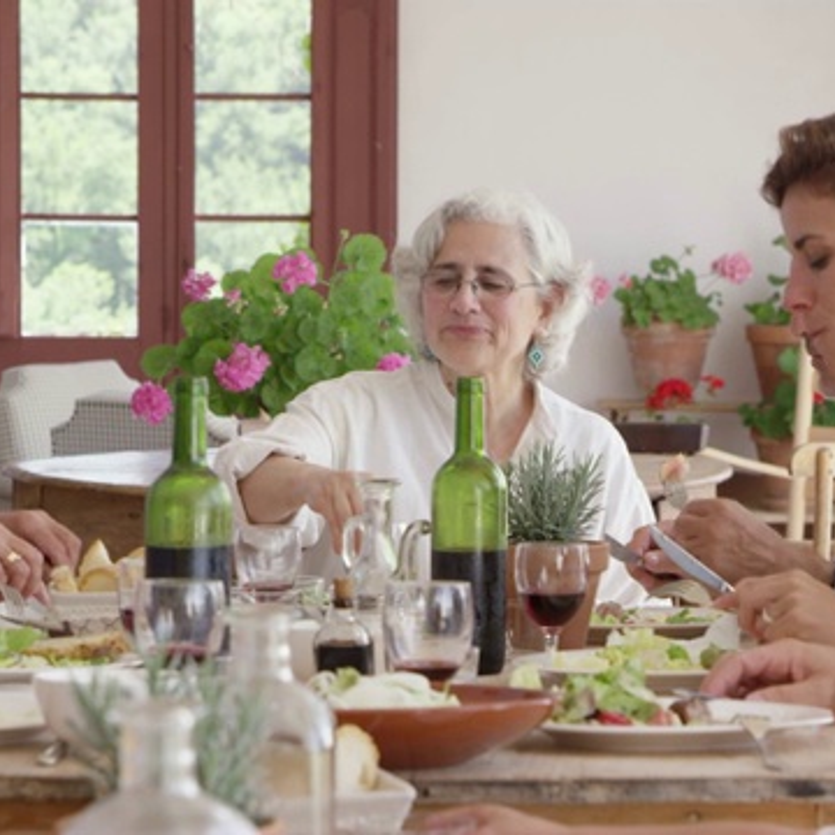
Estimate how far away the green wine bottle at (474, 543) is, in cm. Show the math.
Endpoints: (479, 377), (477, 672)
Real span ≈ 33.4 cm
Span in the image = √((479 − 477)² + (672 − 377)²) = 295 px
Focal length ≈ 2390 px
Distance = focal length × real span ÷ span in the image = 2390 × 33.4 ÷ 295 = 270.6 cm
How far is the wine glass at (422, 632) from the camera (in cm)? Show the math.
Endpoints: (433, 580), (433, 683)
Real span ≈ 9.9 cm
Span in the image = 683 − 580 = 103 px
Distance = focal length × real span ÷ span in the image = 2390 × 9.9 ÷ 103 = 229.7 cm
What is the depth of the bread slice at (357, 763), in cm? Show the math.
Endpoints: (351, 724), (351, 793)
Real span ≈ 5.4 cm
Span in the image = 793 − 724 = 69 px
Distance = focal length × real span ÷ span in the image = 2390 × 5.4 ÷ 69 = 187.0 cm
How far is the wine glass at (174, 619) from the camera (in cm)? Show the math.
Endpoints: (133, 620), (225, 620)
Real span ≈ 7.8 cm
Span in the image = 225 − 133 = 92 px
Distance = focal length × real span ÷ span in the image = 2390 × 7.8 ÷ 92 = 202.6 cm
